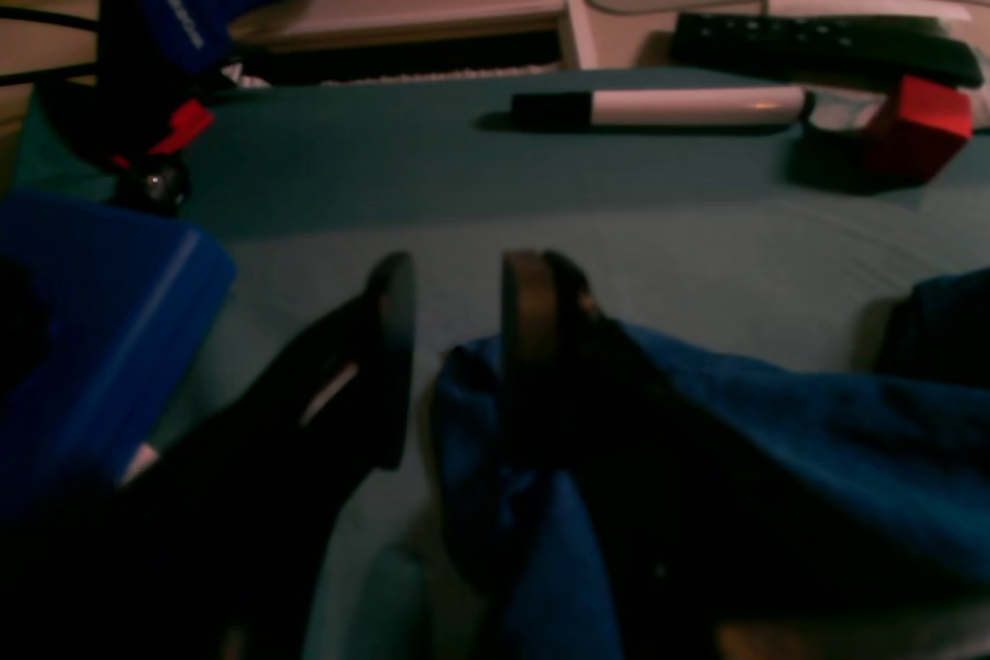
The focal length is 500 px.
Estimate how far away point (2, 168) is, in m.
0.295
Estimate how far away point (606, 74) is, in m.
0.269
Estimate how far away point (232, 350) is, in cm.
21.8
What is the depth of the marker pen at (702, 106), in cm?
24.2
